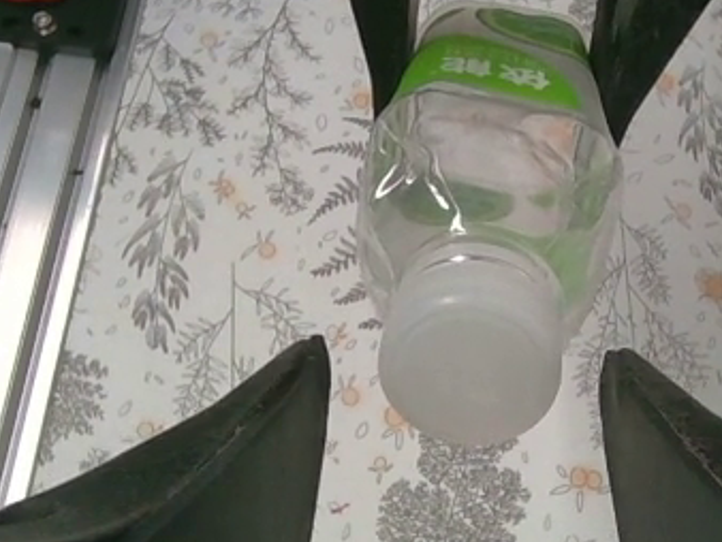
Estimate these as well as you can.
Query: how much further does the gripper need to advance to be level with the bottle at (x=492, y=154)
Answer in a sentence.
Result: Along the tool axis, the bottle at (x=492, y=154) sits beyond the tool tip by 4.9 centimetres.
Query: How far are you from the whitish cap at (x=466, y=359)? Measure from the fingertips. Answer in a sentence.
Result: The separation between the fingertips and the whitish cap at (x=466, y=359) measures 0.8 centimetres.
